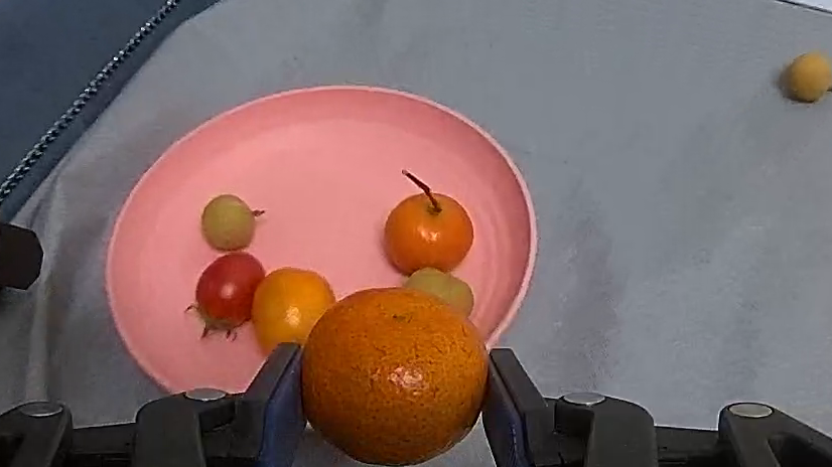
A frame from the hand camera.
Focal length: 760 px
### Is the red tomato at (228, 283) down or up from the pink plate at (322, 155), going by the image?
Down.

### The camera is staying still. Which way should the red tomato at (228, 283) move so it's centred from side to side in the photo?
Right.

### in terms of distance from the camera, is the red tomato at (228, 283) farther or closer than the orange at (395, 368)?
Farther.

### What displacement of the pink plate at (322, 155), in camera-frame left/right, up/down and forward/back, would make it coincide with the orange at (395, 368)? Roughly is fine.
Right 4cm, down 5cm, back 27cm.

